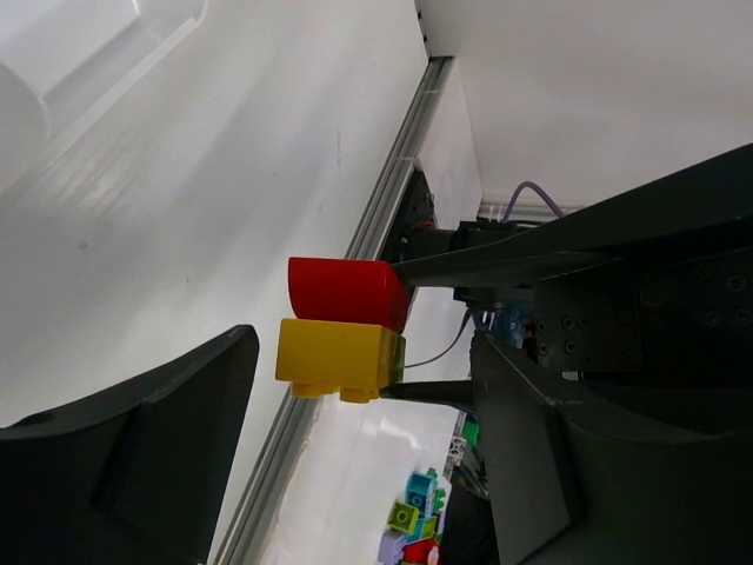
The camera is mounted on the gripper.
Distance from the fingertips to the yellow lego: 1.5 centimeters.
